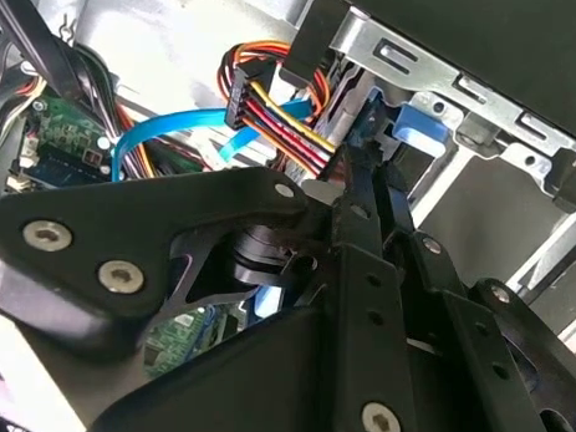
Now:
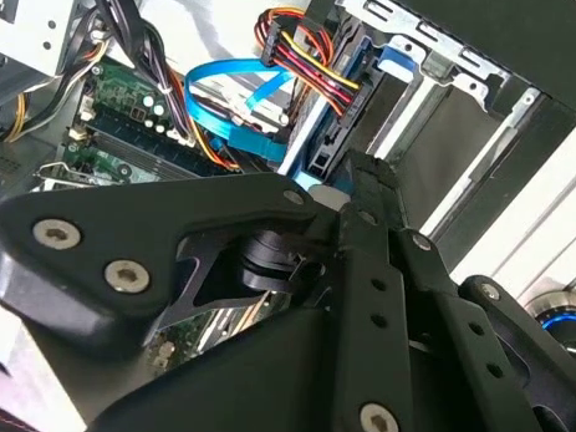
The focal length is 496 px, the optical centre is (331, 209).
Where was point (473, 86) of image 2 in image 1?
[530, 160]
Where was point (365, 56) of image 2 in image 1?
[373, 112]
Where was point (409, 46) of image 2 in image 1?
[441, 106]
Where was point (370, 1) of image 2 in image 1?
[383, 44]
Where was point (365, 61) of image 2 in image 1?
[373, 120]
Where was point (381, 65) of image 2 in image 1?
[398, 133]
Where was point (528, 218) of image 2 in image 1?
hidden
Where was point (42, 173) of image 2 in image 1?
out of view
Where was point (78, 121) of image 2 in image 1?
[18, 168]
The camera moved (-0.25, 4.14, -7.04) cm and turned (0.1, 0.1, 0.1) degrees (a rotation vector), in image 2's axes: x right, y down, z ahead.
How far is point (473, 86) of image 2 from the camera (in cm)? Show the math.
Match in image 1: (530, 160)
Lens distortion: small
Corrected for the turn = (530, 160) rotated by (-0.1, -0.1, -0.1) degrees = (529, 161)
Disparity in y = 161 - 86 = 75 px
Pixels from centre = 161 - 209 = -48 px
Depth = (focal length * move down - pixels from centre * move ahead) / disparity = (496 * 4.14 - (-48) * (-7.04)) / 75 = (2053.44 - 337.92) / 75 = 1715.52 / 75 = 22.9 cm
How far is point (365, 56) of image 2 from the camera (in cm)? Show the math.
Match in image 1: (373, 112)
Lens distortion: small
Corrected for the turn = (373, 112) rotated by (-0.1, -0.1, -0.1) degrees = (372, 113)
Disparity in y = 113 - 56 = 57 px
Pixels from centre = 113 - 209 = -96 px
Depth = (focal length * move down - pixels from centre * move ahead) / disparity = (496 * 4.14 - (-96) * (-7.04)) / 57 = (2053.44 - 675.84) / 57 = 1377.6 / 57 = 24.2 cm
